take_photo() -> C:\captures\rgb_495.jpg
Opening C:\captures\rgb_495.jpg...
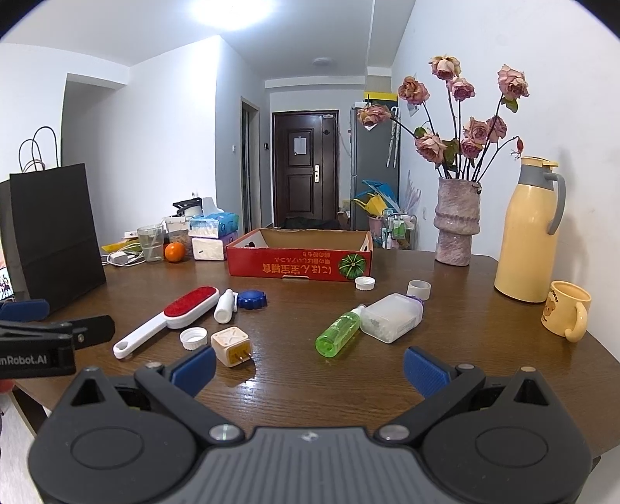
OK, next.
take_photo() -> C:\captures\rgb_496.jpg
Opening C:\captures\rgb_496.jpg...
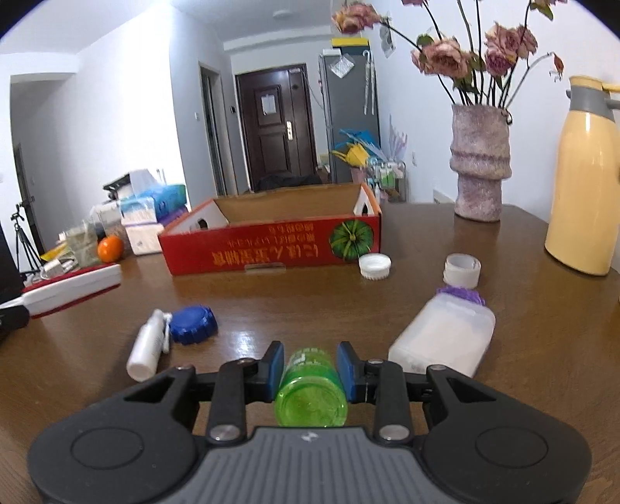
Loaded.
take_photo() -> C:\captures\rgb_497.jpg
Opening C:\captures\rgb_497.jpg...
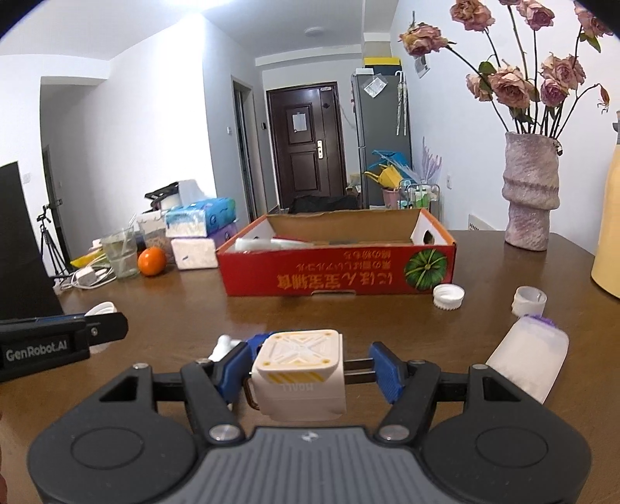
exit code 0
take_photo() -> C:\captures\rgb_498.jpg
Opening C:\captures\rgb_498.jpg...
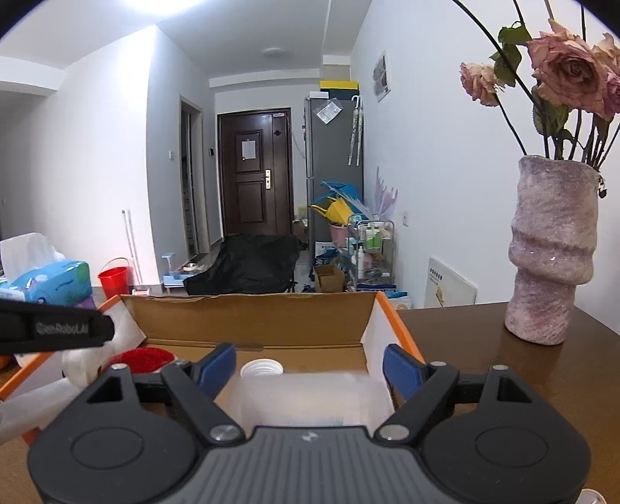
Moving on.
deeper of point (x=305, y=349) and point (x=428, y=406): point (x=305, y=349)
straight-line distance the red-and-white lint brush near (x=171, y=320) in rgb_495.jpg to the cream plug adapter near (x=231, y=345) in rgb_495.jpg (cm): 14.8
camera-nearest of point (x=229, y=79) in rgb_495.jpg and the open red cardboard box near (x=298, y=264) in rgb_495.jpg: open red cardboard box near (x=298, y=264) in rgb_495.jpg
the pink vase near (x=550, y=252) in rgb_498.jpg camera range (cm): 25.6
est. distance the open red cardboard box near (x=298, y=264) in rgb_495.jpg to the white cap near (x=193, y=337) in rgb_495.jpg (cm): 30.5
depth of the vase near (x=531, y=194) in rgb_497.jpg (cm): 42.4
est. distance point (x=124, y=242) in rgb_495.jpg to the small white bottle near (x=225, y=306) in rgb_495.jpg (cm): 67.9
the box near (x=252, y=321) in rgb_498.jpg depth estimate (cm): 32.3
